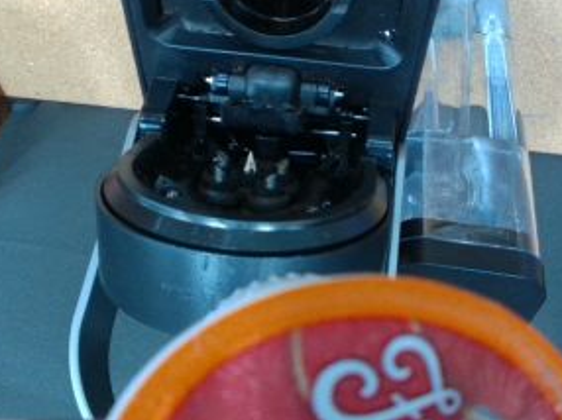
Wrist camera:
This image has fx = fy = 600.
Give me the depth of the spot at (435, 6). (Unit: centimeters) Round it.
Around 22 centimeters.
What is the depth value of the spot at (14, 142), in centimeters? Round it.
It's 63 centimeters away.
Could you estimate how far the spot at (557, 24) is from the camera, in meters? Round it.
Approximately 0.51 meters.
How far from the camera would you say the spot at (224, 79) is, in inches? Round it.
Looks like 10 inches.
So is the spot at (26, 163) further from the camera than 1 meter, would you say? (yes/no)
No.
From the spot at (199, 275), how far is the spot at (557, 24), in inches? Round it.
About 18 inches apart.
